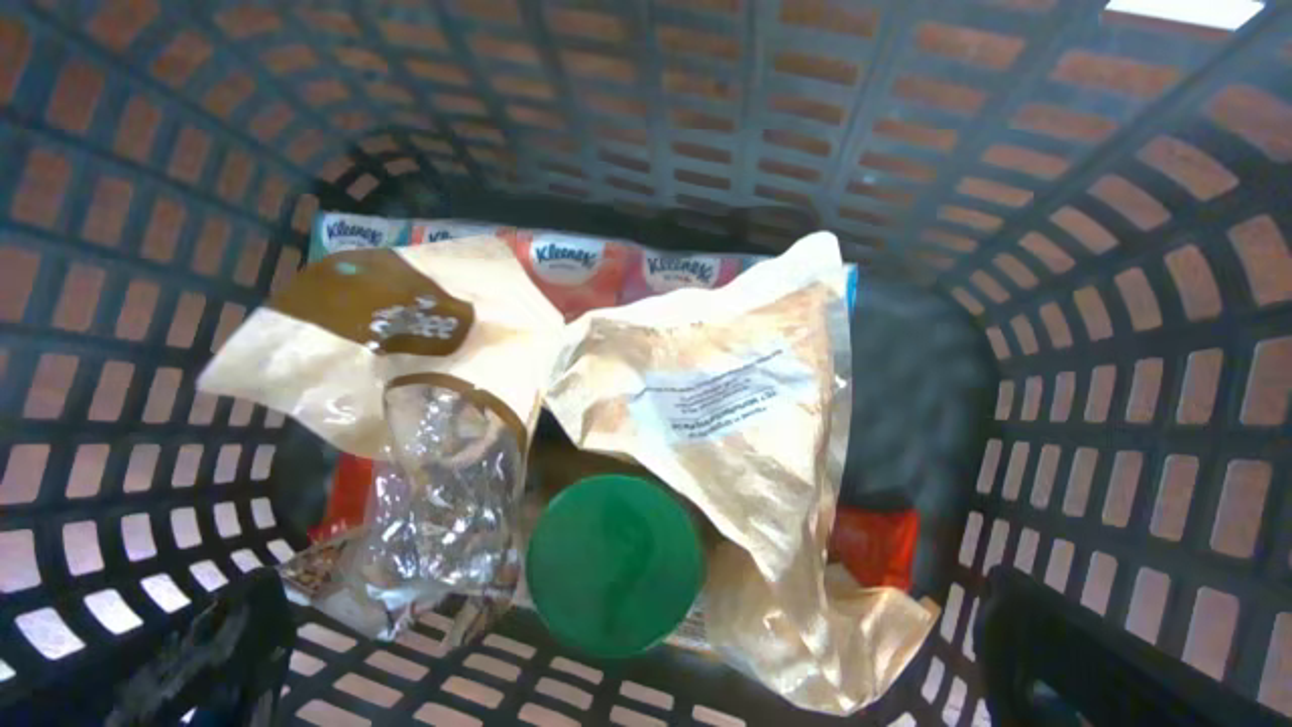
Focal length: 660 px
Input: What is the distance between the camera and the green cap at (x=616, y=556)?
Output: about 9.4in
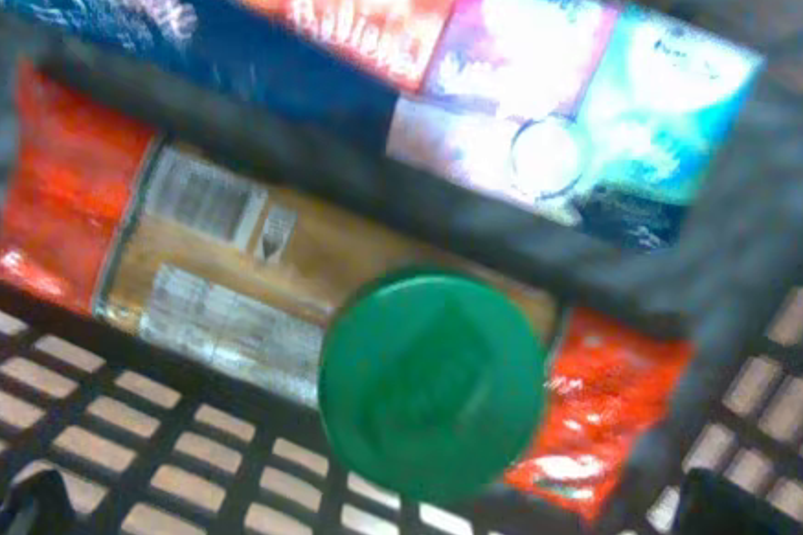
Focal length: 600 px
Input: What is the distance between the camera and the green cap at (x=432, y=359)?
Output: about 6.4in
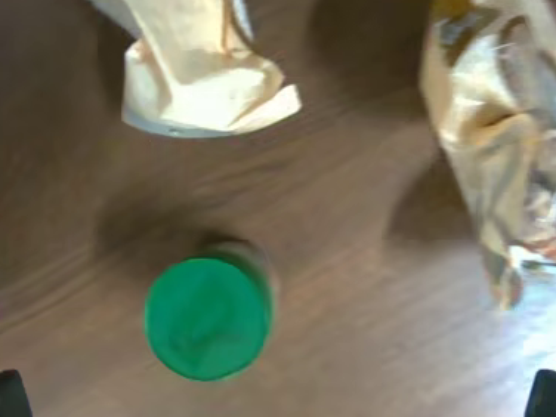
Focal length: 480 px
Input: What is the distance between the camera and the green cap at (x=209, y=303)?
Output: about 9.6in
